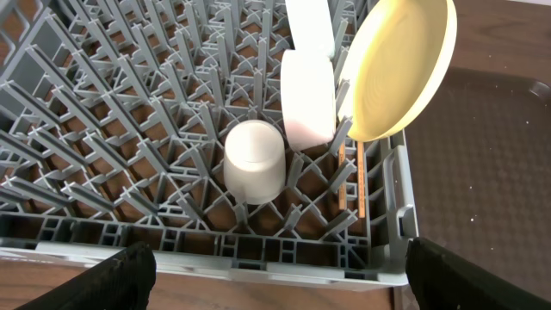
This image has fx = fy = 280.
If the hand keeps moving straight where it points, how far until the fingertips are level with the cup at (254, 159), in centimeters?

16.5cm

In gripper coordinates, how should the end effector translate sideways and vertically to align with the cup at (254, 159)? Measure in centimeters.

left 2.2cm, down 4.8cm

